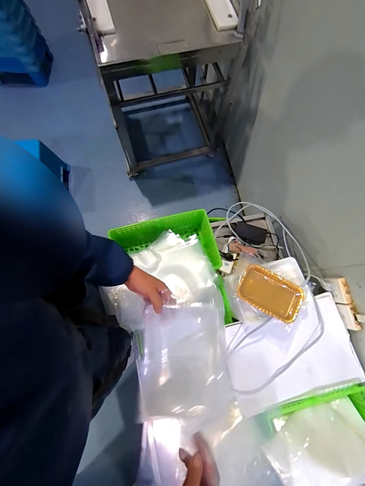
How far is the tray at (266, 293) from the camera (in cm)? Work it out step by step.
Endpoints: (239, 277), (299, 310)
Real span ≈ 21.3 cm
Span in the image = √((299 - 239)² + (310 - 277)²) = 68 px
Focal length ≈ 210 px
Depth = focal length × real span / span in the image = 210 × 21.3 / 68 = 65.8 cm
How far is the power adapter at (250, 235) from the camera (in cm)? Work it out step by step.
Endpoints: (234, 229), (265, 239)
Real span ≈ 14.1 cm
Span in the image = √((265 - 234)² + (239 - 229)²) = 33 px
Depth = focal length × real span / span in the image = 210 × 14.1 / 33 = 89.7 cm
